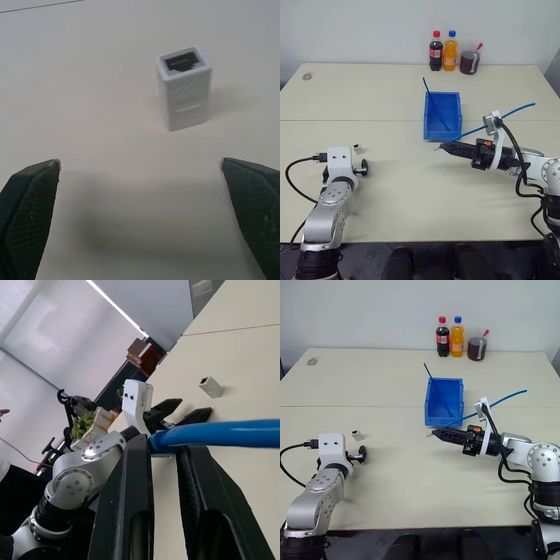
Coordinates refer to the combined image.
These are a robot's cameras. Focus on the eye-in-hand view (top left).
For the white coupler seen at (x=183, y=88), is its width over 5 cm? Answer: No.
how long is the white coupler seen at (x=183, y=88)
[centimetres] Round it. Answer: About 4 cm.
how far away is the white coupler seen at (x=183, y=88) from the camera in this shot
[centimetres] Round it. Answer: About 10 cm.
